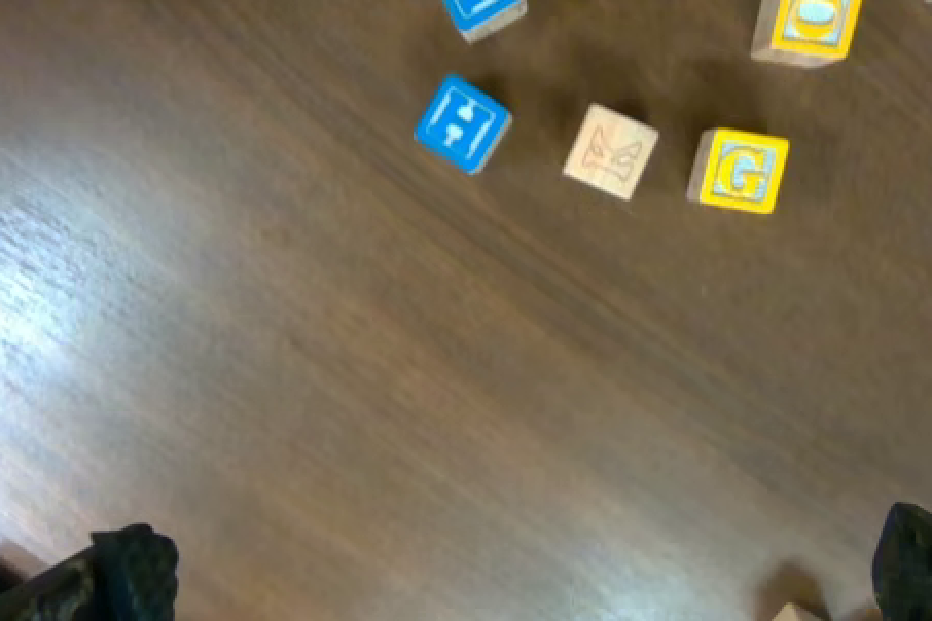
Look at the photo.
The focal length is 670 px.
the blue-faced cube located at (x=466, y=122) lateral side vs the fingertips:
Left
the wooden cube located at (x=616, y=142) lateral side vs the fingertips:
Right
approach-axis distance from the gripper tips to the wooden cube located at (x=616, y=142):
209 mm
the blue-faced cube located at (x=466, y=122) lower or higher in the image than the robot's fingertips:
Higher
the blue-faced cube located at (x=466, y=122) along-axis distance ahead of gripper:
217 mm
